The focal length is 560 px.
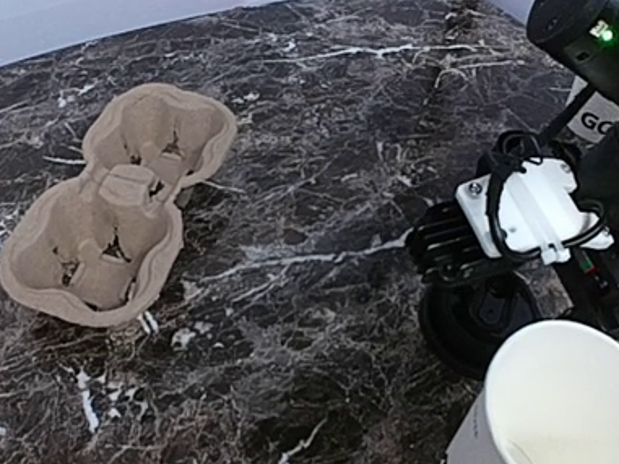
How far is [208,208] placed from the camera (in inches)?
15.95

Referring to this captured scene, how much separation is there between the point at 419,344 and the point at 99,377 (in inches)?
7.84

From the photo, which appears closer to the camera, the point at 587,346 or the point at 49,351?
the point at 587,346

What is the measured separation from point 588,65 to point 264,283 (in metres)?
0.243

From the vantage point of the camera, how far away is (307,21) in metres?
0.618

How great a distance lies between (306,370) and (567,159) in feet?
0.638

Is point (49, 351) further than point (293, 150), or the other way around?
point (293, 150)

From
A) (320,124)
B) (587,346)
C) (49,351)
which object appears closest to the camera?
(587,346)

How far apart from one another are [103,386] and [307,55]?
1.302ft

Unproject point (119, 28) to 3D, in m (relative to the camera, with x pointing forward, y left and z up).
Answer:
(0.589, 0.222, 0.232)

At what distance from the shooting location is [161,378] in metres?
0.311

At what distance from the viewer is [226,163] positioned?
1.441 feet

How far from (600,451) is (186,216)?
306 mm

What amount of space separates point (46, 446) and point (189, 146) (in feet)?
0.814

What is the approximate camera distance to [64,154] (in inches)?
16.68

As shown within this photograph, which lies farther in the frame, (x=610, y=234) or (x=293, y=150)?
(x=293, y=150)

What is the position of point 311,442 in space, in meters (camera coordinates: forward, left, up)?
(0.296, 0.000, -0.117)

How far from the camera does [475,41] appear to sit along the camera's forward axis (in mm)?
648

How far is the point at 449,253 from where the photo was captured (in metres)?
0.239

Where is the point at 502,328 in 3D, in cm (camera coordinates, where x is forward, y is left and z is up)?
(32.8, -11.9, -6.0)

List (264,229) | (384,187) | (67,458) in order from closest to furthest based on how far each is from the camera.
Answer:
(67,458), (264,229), (384,187)

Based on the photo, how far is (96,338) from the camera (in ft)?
1.057

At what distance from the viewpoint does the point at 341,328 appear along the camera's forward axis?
1.146 feet
